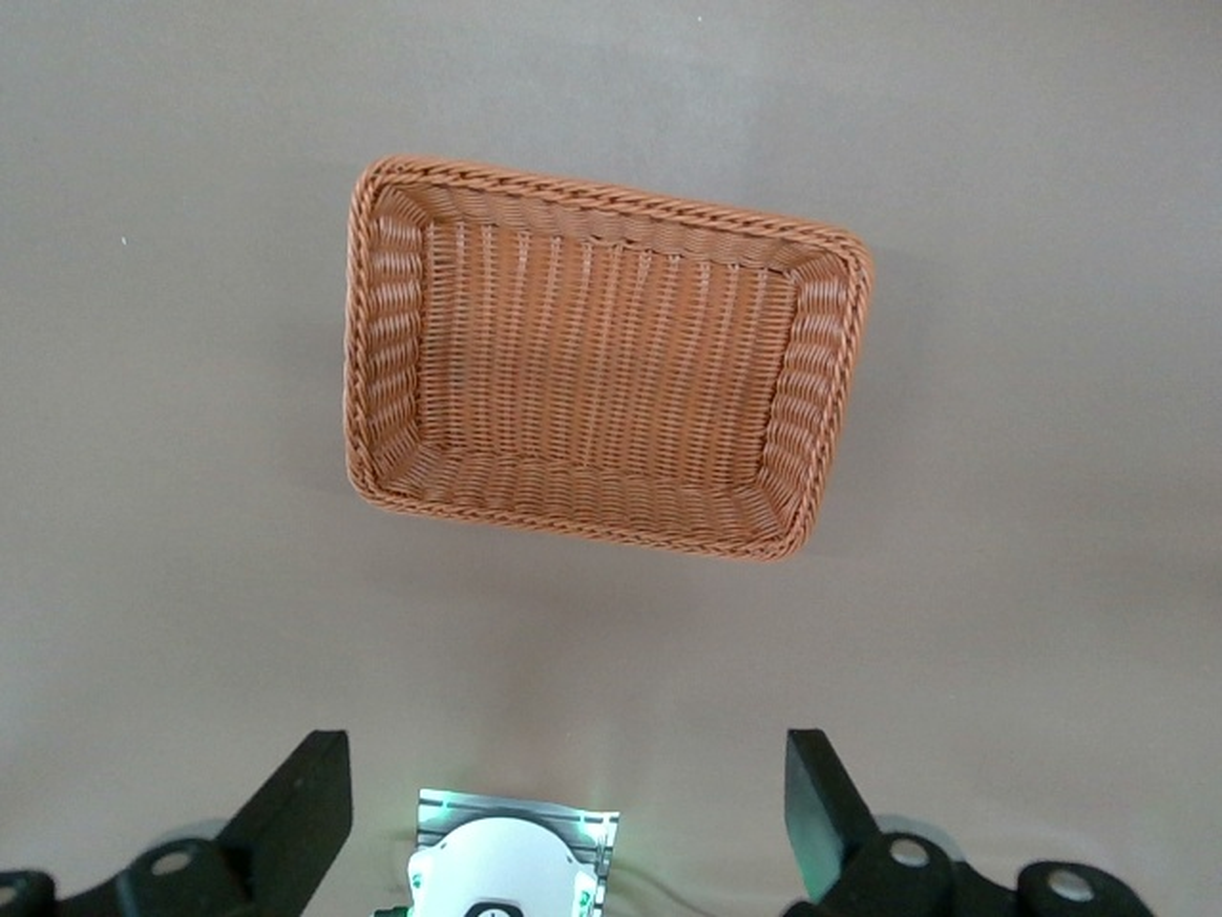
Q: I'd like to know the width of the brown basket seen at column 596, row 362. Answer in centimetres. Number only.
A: 23.7
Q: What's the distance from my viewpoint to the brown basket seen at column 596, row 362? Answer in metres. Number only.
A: 0.559
